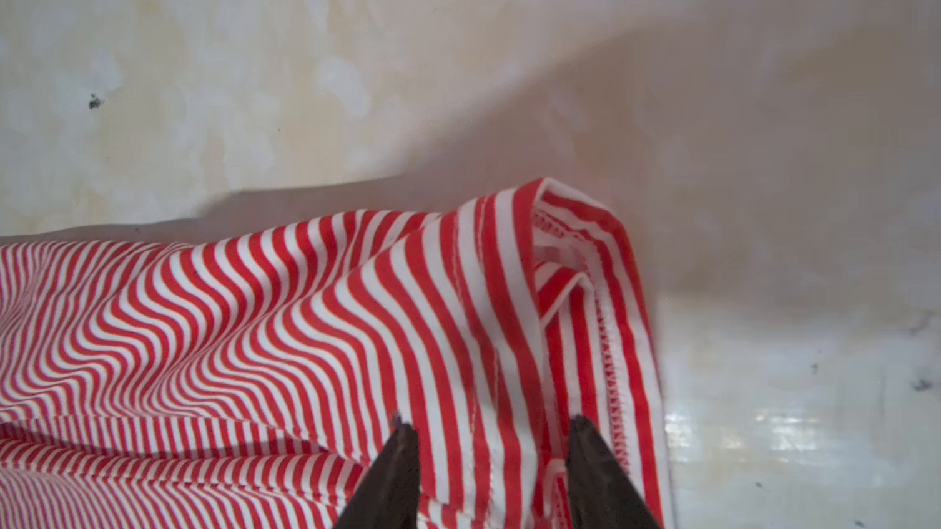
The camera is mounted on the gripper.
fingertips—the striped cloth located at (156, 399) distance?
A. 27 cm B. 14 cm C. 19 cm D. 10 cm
C

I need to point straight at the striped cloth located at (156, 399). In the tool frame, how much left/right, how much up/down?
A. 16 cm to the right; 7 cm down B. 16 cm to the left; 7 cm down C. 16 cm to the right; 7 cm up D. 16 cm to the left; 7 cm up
B

